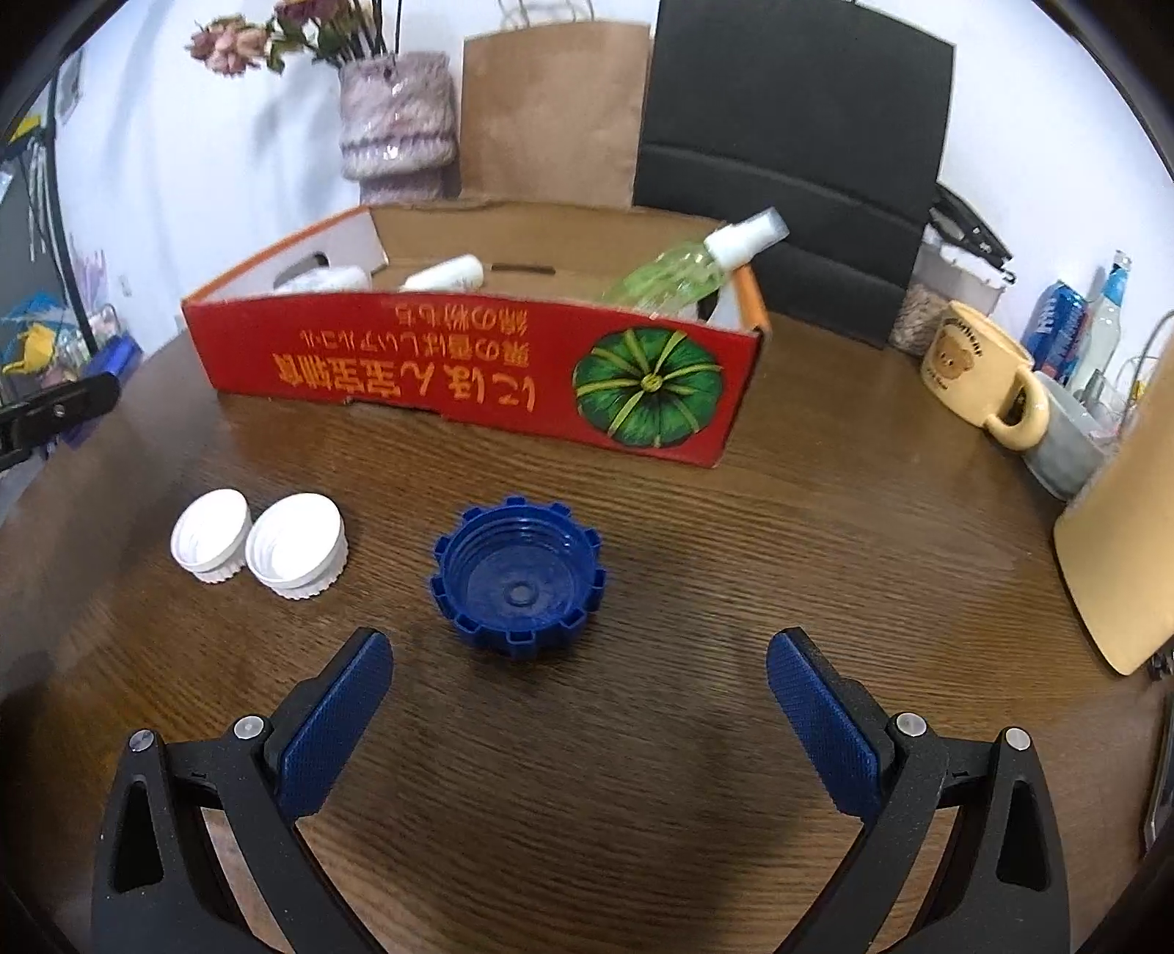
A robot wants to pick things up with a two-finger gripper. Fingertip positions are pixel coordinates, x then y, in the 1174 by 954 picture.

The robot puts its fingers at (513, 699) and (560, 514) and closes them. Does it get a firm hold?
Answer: Yes

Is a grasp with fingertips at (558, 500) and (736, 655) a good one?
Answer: No

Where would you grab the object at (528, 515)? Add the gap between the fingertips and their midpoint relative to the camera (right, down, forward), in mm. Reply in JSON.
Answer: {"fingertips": [[406, 600], [632, 579]], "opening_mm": 75, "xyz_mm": [-20, 30, 143]}

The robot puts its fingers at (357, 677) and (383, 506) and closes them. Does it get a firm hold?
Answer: No

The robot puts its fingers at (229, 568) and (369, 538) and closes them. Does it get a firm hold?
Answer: No

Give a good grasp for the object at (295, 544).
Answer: [[244, 602], [368, 511]]

